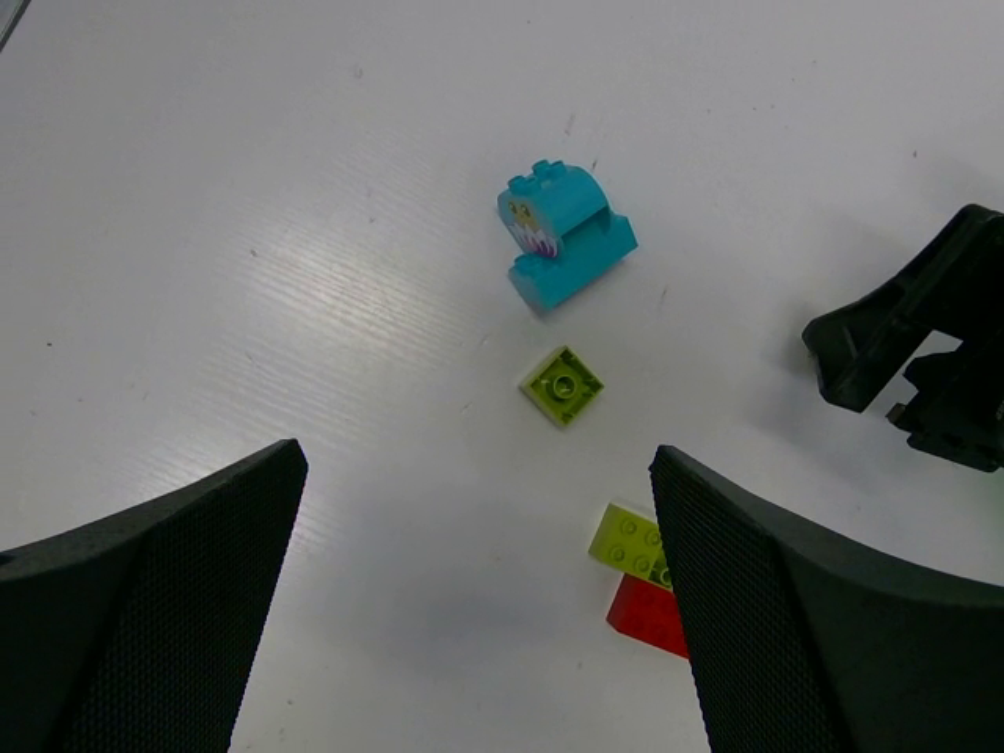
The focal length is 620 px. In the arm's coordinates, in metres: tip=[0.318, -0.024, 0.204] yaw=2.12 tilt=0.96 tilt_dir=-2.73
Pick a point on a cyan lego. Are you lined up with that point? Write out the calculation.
Cyan lego: at (567, 228)
Where the gripper would land, going straight down: (423, 435)
Offset right in the picture ≈ 0.063 m
Offset up in the picture ≈ 0.102 m
Picture right, in the arm's axes = (cos(yaw), sin(yaw)) = (cos(2.12), sin(2.12)) = (-0.522, 0.853)
Picture up, in the arm's axes = (-sin(yaw), cos(yaw)) = (-0.853, -0.522)
Move = offset right × picture right + offset up × picture up = 0.063 × (-0.522, 0.853) + 0.102 × (-0.853, -0.522) = (-0.120, 0.000) m
Target = tip + move = (0.318, -0.024) + (-0.120, 0.000) = (0.198, -0.024) m
Length of the move = √((-0.120)² + 0.000²) = 0.120 m
Lined up (within 0.02 m)? 0.120 ≥ 0.02, so no
